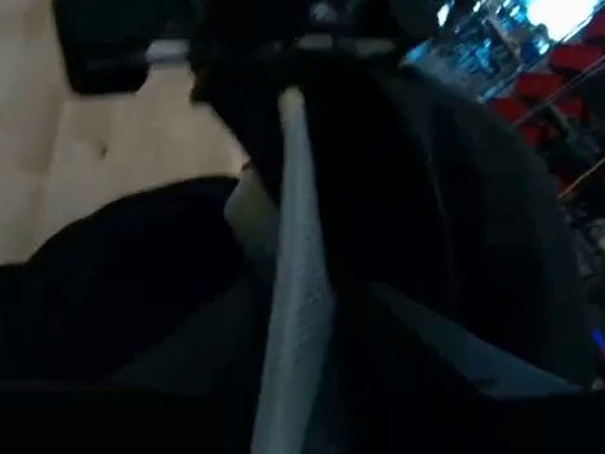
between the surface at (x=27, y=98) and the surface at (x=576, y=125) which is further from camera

surface at (x=576, y=125)

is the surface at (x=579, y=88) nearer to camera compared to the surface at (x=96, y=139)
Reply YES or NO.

NO.

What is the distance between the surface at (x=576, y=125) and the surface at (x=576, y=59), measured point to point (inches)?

19.6

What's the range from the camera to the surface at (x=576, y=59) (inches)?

118.0

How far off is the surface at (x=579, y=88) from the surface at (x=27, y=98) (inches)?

136.0

